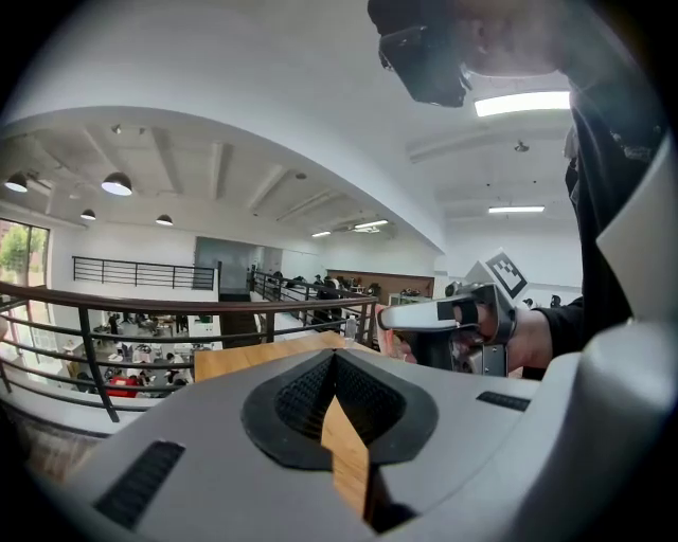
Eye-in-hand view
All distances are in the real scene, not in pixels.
From the point at [220, 260] to the point at [345, 249] it is 4.59 metres.
From the point at [270, 196] to the point at [296, 187] it is 1.03 metres.
From the point at [405, 201] to the point at [385, 172] it is 0.55 metres.
Measured from the camera, the point at [270, 196] is 4.27 metres away.
Comparing how far the point at [385, 172] and the point at [345, 249] are from the camera, the nearer is the point at [385, 172].
Of the point at [236, 220] and the point at [405, 201], the shallower in depth is the point at [405, 201].
Of the point at [296, 187] and the point at [220, 260], the one with the larger depth is the point at [220, 260].
